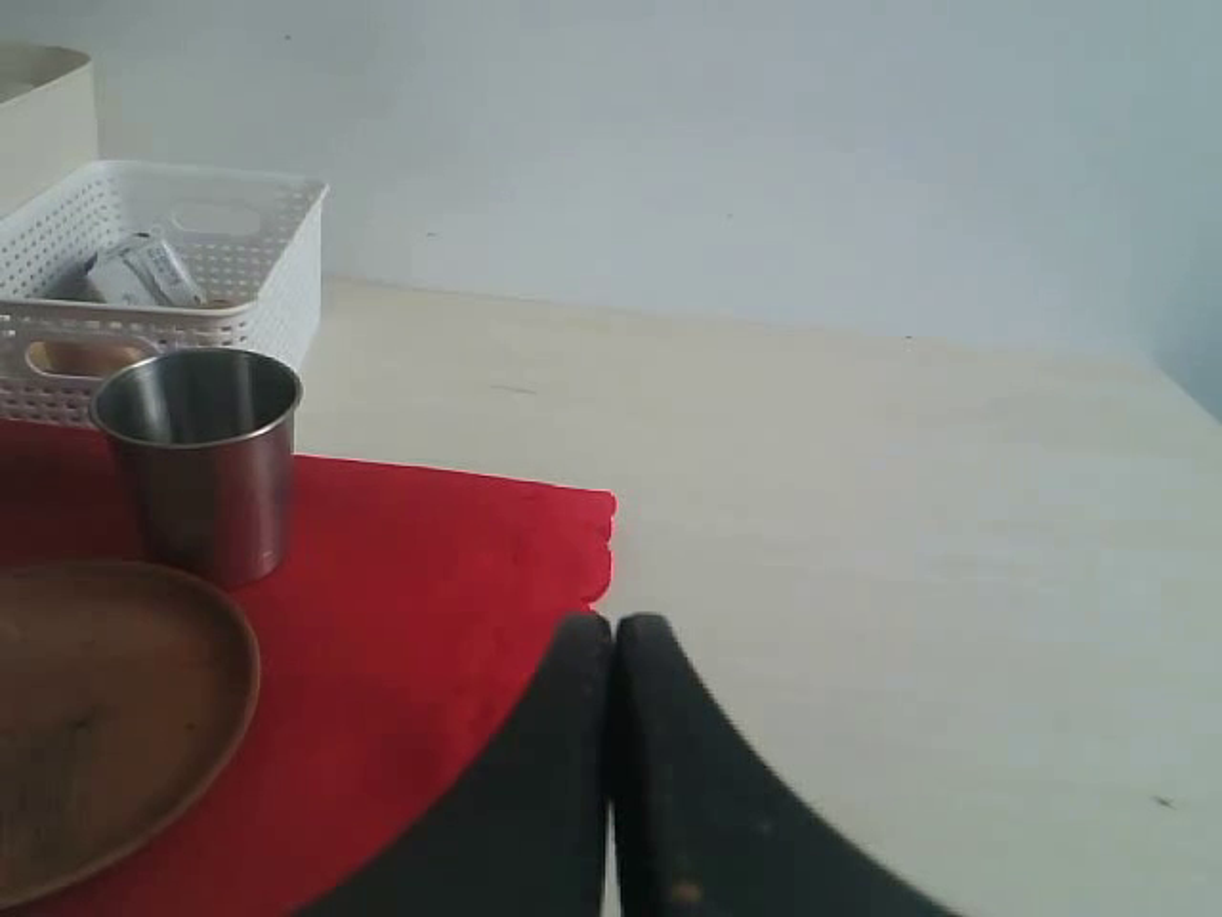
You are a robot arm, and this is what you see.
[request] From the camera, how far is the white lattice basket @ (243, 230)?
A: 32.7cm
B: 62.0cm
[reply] B
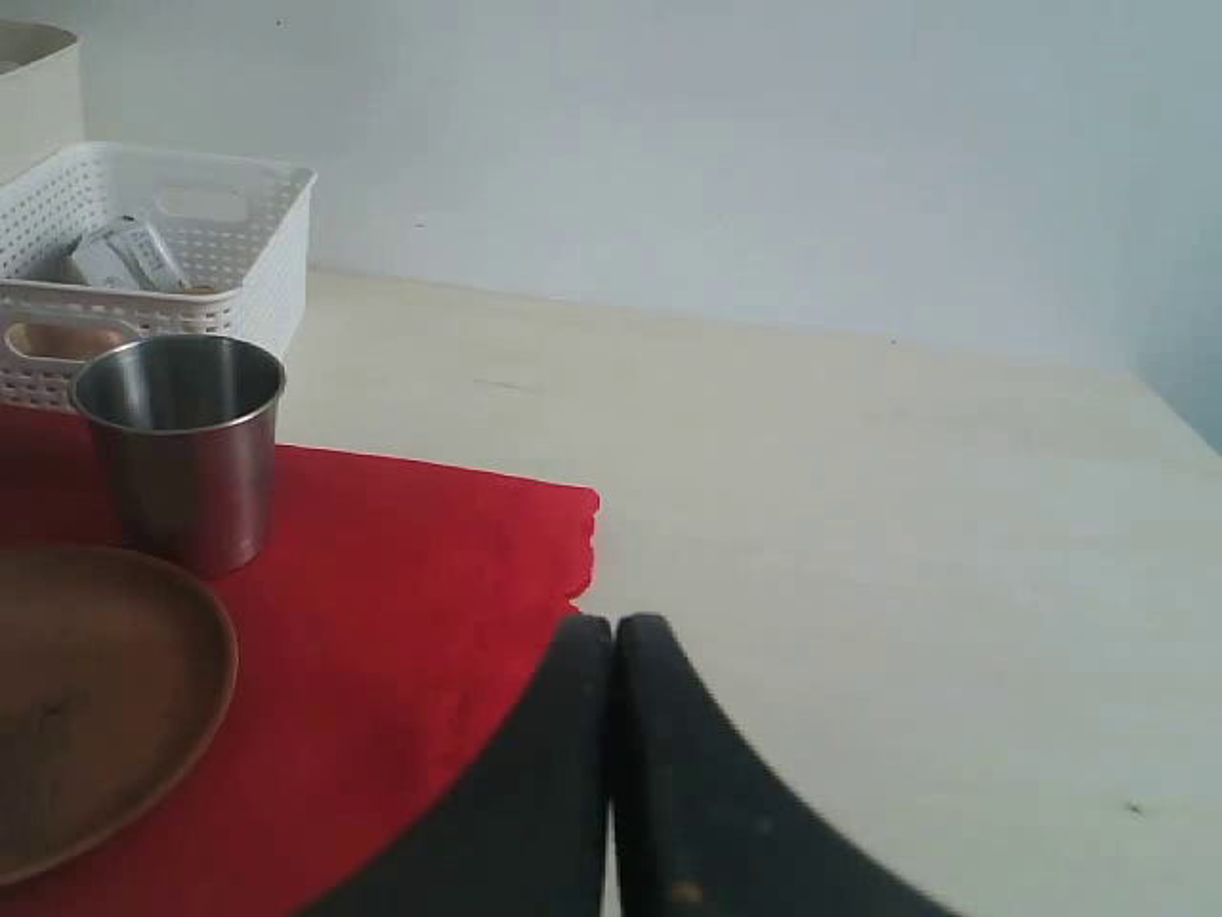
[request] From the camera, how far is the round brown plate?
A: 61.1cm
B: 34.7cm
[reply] B
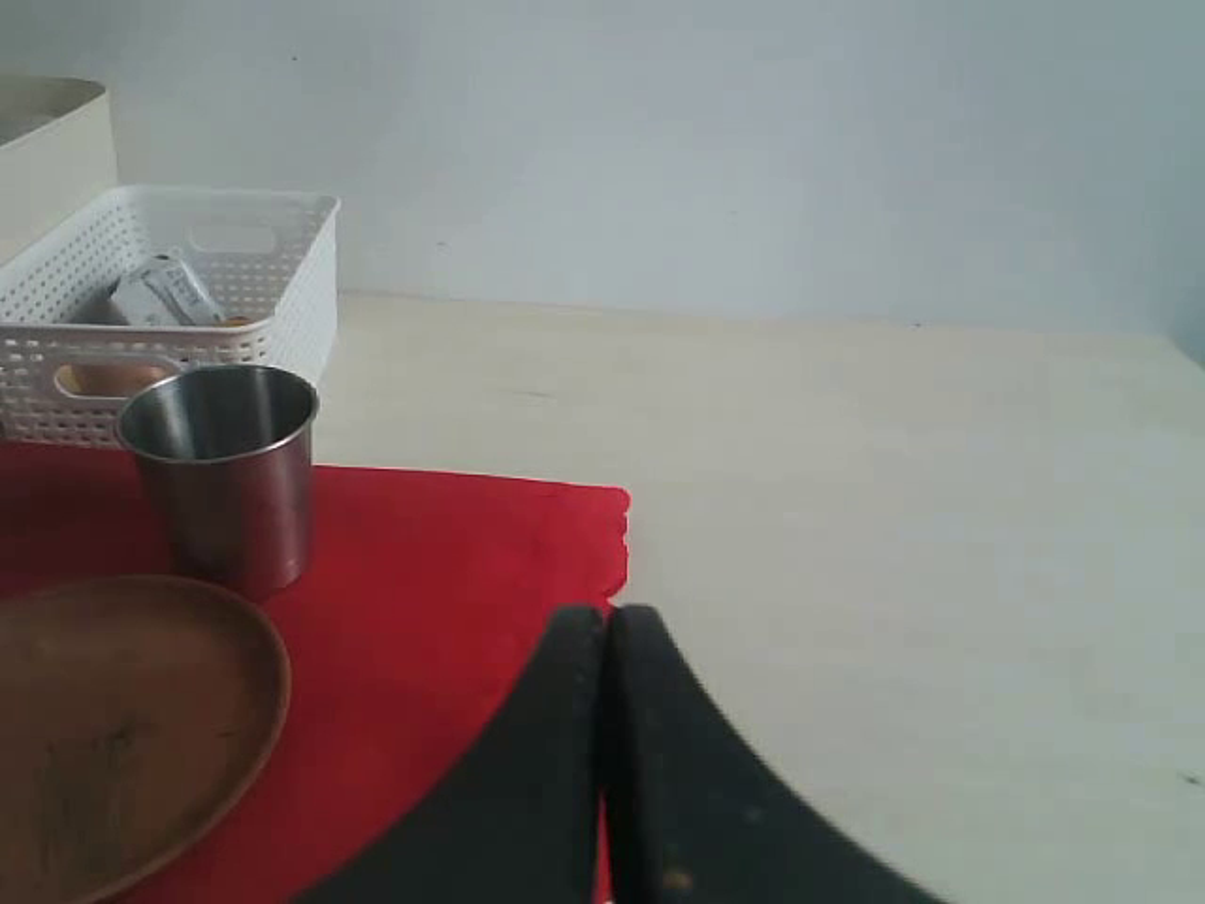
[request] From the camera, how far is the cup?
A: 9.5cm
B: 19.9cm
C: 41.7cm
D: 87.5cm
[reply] C
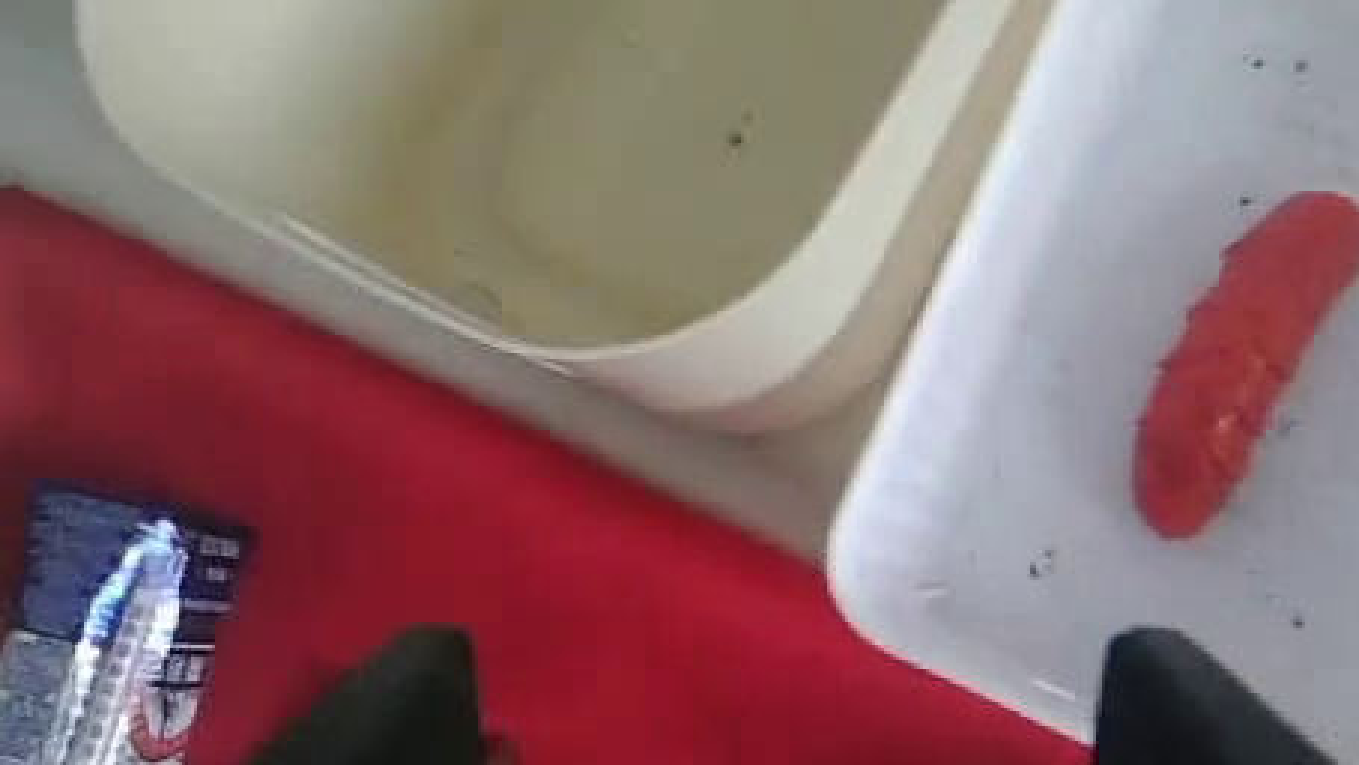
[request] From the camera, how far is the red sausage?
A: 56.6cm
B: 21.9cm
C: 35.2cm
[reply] C
